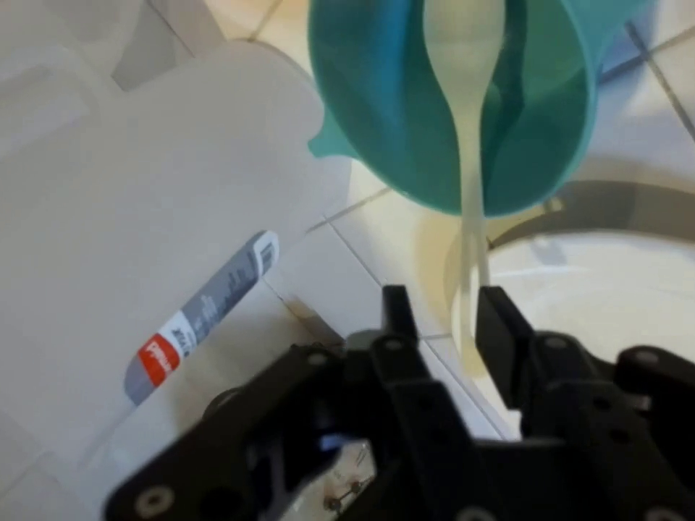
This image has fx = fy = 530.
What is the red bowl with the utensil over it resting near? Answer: The bowl is teal, not red; it's near a white plate.
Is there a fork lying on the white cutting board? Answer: No, there is no fork on the white board.
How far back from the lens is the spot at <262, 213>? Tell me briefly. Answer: Depth: 0.272 m.
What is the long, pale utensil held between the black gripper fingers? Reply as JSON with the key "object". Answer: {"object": "spoon"}
